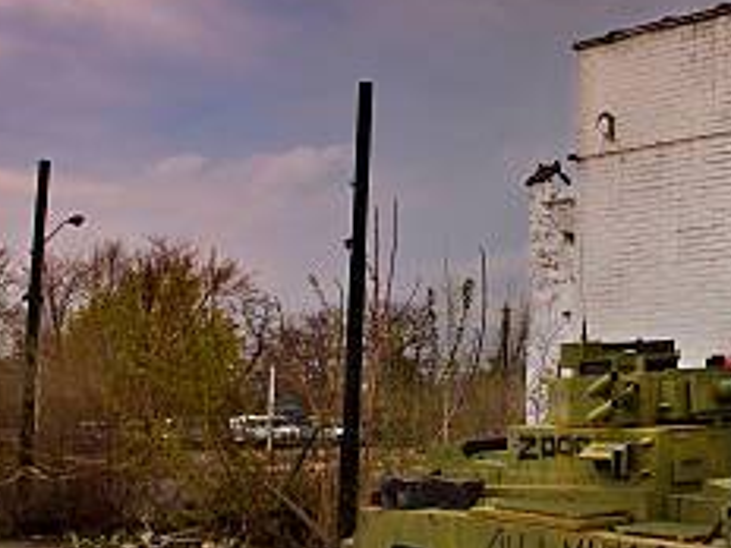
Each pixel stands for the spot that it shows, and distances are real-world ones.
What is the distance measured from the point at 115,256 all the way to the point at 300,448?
40.3m

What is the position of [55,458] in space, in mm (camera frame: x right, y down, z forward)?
(-4035, 2423, 20556)

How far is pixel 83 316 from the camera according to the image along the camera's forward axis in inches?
969

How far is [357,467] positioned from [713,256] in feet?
15.2

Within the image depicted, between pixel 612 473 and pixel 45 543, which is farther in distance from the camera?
pixel 45 543

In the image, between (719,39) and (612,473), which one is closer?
(612,473)

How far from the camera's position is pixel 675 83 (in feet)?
48.5

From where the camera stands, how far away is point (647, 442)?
9431 millimetres

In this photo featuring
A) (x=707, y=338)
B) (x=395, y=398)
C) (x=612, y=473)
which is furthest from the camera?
(x=395, y=398)

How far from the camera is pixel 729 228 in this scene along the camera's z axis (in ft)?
46.1

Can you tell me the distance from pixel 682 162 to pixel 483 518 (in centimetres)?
581

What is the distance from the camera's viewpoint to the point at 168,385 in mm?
18628

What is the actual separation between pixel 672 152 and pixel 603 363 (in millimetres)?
4946

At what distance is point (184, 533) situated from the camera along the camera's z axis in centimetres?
1883

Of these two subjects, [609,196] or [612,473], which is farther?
[609,196]

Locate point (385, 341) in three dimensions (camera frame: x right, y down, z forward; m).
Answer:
(0.25, 0.77, 17.18)

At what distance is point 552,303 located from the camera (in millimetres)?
16380

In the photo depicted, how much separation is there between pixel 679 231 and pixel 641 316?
1.00 meters

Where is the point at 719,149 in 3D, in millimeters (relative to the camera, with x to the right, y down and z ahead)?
(3423, -1205, 14251)

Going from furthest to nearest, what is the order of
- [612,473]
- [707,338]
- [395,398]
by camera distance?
[395,398]
[707,338]
[612,473]

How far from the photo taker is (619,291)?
15.3 meters

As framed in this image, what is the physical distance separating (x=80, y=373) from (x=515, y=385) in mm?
5875

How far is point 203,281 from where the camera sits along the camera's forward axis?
2368 cm
